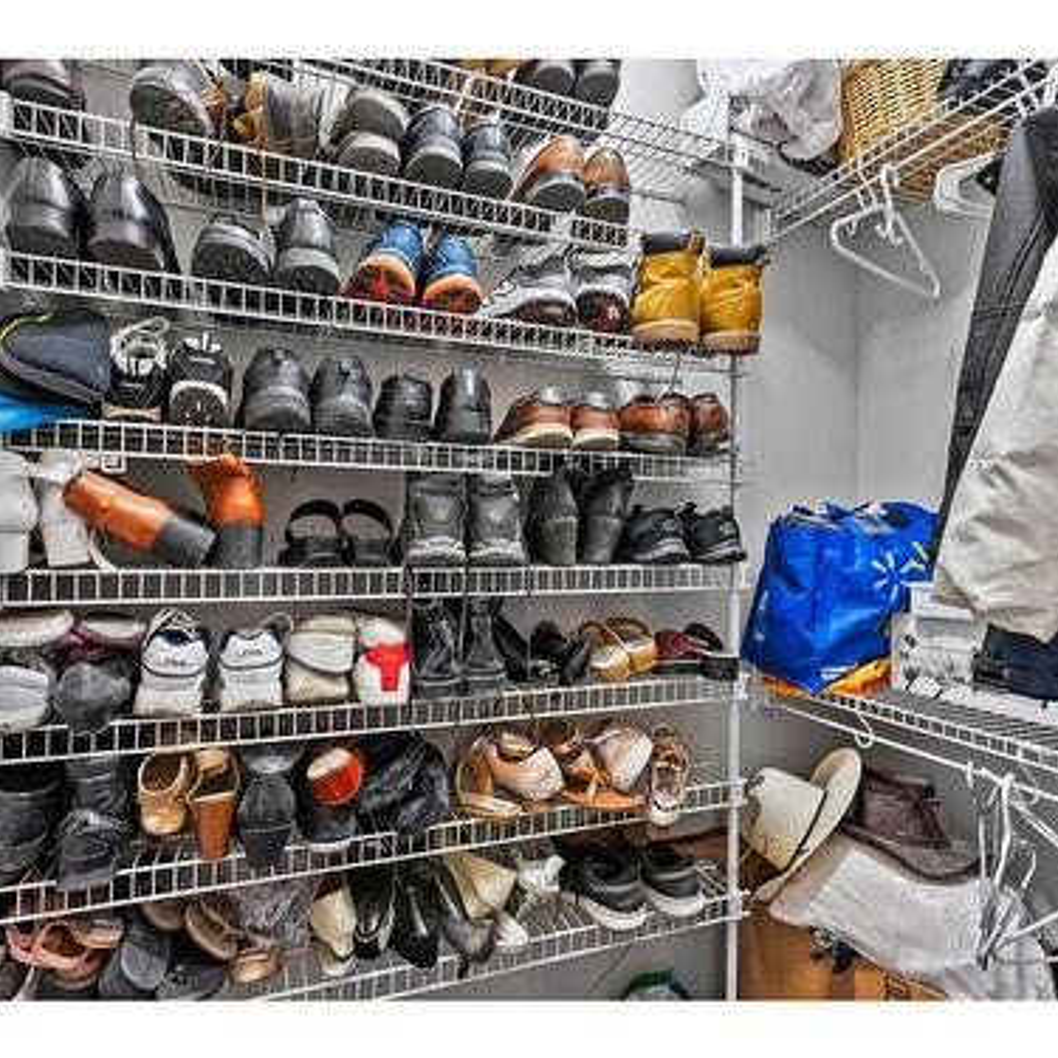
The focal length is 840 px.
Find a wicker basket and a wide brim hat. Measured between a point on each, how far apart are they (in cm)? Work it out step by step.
Wicker basket: pixel (904, 105), depth ≈ 163.3 cm
Wide brim hat: pixel (799, 813), depth ≈ 172.6 cm
Offset across the image ≈ 142.5 cm
Depth offset = 172.6 - 163.3 = 9.3 cm
Distance = sqrt(offset across the image^2 + depth offset^2) = sqrt(142.5^2 + 9.3^2) = 142.8 cm
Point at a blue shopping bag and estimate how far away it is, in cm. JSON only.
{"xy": [833, 588], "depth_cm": 168.7}
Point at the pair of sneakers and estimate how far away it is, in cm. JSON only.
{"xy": [416, 272], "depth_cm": 148.7}
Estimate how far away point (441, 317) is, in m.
1.513
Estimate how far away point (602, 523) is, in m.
1.606
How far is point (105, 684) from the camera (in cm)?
126.5
